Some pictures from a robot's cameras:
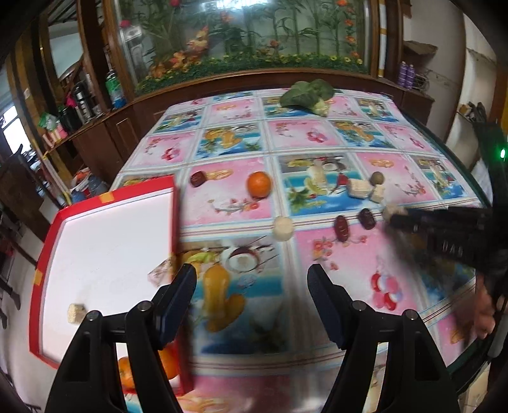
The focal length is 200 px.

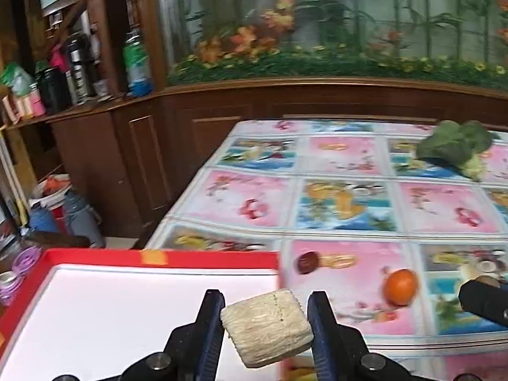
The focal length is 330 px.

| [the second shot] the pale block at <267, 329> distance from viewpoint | 10.2 cm |
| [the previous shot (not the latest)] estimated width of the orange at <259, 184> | 3.3 cm |
